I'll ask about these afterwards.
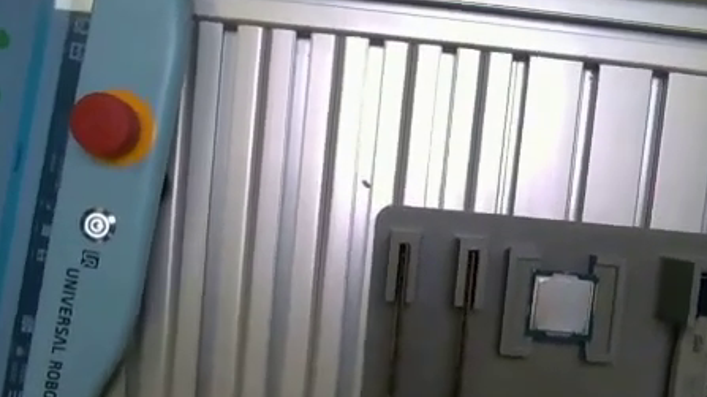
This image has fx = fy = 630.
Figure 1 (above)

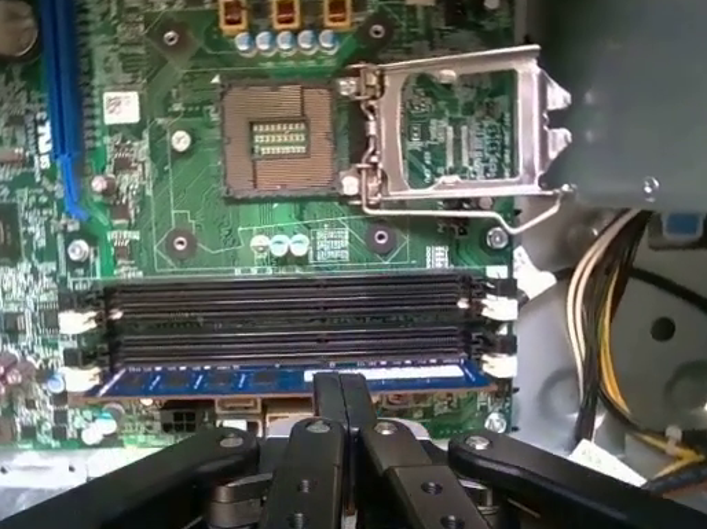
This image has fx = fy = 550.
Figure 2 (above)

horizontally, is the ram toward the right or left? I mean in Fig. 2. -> left
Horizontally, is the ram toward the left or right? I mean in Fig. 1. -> right
